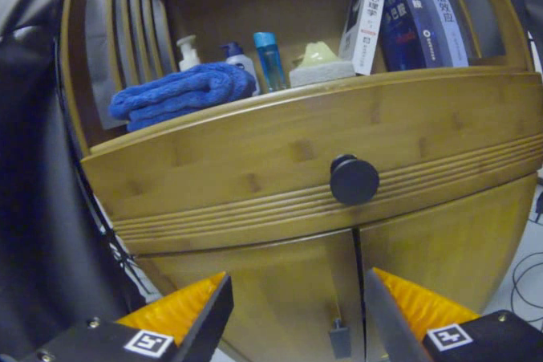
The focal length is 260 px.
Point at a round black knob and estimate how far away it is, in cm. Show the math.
Pixel: (354, 179)
Edge pixels: (330, 180), (379, 180)
Span in pixels = 379 - 330 = 49 px
True span: about 4.0 cm
Depth = focal length * true span / span in pixels = 260 * 4.0 / 49 = 21.2 cm
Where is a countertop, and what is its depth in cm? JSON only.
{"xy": [341, 85], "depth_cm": 20.7}
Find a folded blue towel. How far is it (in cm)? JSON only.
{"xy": [180, 94], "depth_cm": 25.9}
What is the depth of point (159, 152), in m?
0.21
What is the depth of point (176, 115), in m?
0.27
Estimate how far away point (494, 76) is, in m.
0.20
